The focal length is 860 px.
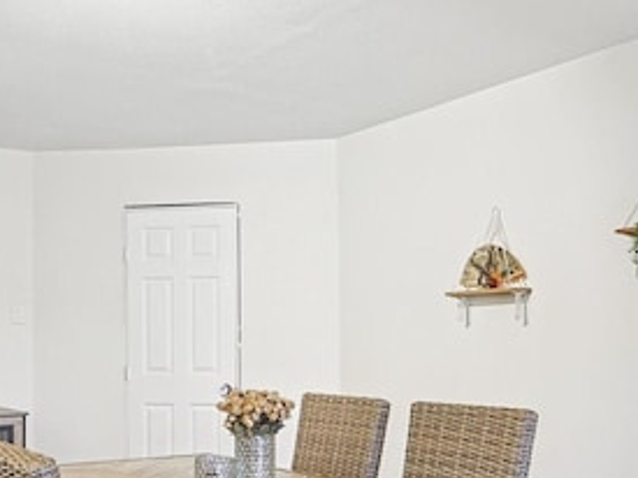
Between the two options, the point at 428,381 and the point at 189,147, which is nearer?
the point at 428,381

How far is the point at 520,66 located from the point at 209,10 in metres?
1.43

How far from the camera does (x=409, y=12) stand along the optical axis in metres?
3.27

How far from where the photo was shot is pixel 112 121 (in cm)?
469

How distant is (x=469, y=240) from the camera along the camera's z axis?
4.23 metres

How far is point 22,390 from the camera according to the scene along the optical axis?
16.6ft

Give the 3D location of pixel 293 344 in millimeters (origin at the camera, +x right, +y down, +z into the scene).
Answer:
(-152, 629, 5073)

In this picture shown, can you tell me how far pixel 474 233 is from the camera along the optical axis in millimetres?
4204

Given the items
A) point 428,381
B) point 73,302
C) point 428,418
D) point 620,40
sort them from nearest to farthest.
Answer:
1. point 428,418
2. point 620,40
3. point 428,381
4. point 73,302

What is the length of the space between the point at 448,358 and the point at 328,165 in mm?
1479

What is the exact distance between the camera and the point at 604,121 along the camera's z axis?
11.9 ft

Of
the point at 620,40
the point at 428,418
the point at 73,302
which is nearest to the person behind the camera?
the point at 428,418

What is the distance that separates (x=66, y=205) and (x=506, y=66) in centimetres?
277

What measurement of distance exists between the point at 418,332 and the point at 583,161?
49.8 inches

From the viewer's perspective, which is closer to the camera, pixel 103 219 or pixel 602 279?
pixel 602 279

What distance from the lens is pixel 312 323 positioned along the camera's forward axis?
5.07 metres

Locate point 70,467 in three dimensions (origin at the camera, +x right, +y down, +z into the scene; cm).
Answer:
(-88, 81, 296)

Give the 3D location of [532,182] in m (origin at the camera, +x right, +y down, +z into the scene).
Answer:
(0.95, -0.24, 3.92)

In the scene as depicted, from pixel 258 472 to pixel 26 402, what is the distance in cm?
326

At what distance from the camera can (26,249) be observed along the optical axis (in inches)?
205

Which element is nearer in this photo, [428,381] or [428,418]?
[428,418]

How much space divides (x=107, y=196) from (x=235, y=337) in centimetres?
115

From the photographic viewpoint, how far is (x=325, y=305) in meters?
5.08
